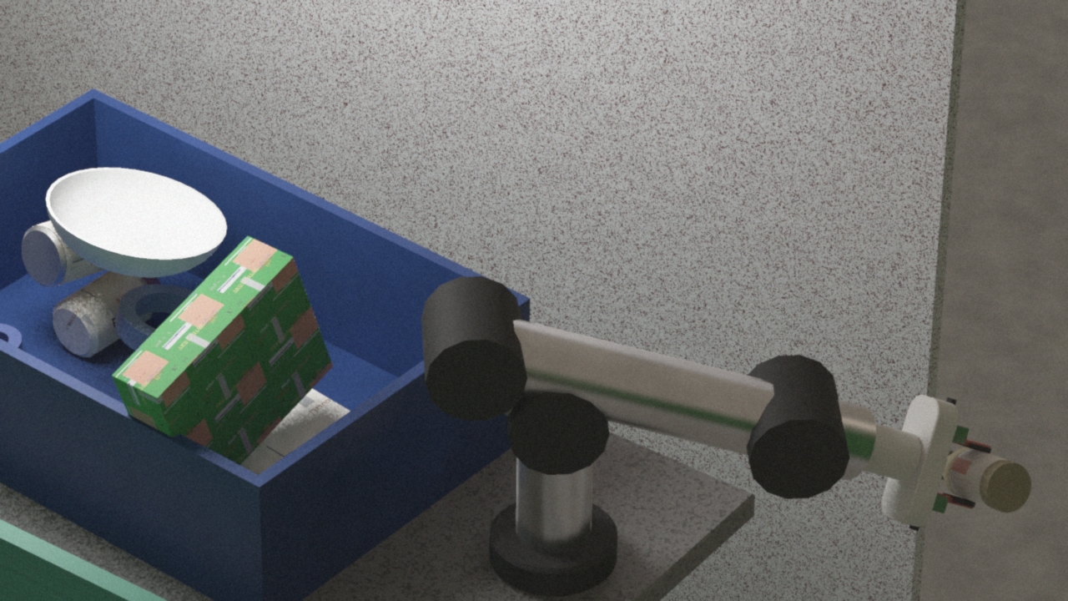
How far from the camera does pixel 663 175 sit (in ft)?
15.495

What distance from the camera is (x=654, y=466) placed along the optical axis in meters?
4.437

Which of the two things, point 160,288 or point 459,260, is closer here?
point 160,288

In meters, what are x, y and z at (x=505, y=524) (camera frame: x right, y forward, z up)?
(-0.028, 4.301, -0.218)

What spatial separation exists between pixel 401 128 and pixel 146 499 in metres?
0.813

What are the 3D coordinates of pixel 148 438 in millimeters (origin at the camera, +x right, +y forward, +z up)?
(-367, 4205, -132)

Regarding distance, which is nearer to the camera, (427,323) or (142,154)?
(427,323)

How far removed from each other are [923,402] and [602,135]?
64.4 cm

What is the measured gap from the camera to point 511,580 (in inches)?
168.07

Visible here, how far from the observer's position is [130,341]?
14.772ft

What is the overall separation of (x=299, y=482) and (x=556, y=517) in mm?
254

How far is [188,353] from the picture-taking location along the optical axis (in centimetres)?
417.7

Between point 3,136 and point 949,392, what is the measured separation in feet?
4.784

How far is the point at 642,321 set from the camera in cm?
485.0

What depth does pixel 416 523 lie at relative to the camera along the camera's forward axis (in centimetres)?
435.7

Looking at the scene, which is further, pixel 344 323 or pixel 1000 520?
pixel 1000 520

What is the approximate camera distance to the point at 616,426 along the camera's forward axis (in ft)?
16.258
